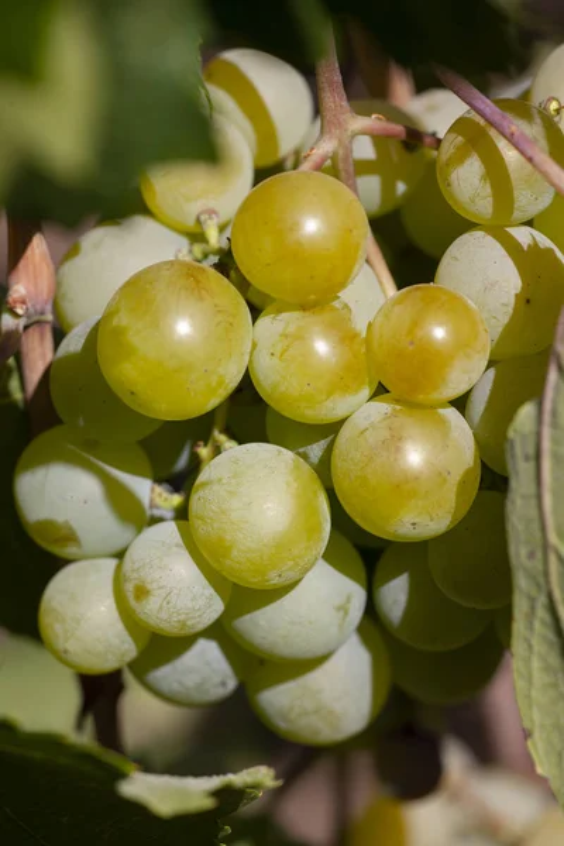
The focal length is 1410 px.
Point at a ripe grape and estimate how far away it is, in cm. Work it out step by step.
Position in the image: (175, 340)
Edge pixels: (138, 411), (212, 268)
Span in the image = sqrt((212 - 138)**2 + (411 - 268)**2) = 161 px
True span ~ 1.7 cm
Distance from the camera = focal length * true span / span in the image = 1410 * 1.7 / 161 = 14.9 cm
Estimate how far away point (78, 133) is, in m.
0.114
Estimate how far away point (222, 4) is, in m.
0.117
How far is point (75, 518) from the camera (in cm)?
17.4
